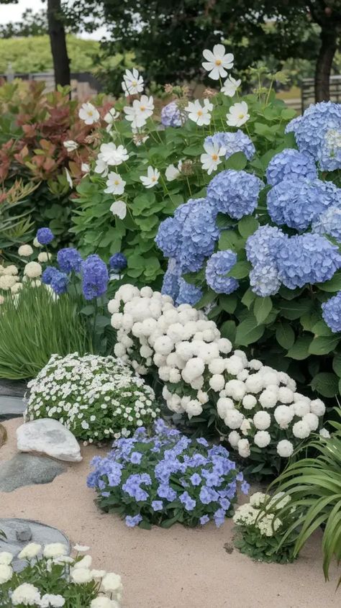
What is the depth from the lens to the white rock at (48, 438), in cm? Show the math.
Opposite edges: (16, 432), (80, 446)
Actual size across the view ≈ 31.5 cm
Size in pixels = √((80 − 16)² + (446 − 432)²) = 66 px
Focal length ≈ 840 px
Distance = focal length × actual size ÷ size in pixels = 840 × 31.5 ÷ 66 = 400.9 cm
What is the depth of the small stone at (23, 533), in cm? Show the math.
Opposite edges: (23, 525), (23, 542)
Actual size across the view ≈ 6.7 cm
Size in pixels = 542 − 525 = 17 px
Distance = focal length × actual size ÷ size in pixels = 840 × 6.7 ÷ 17 = 331.1 cm
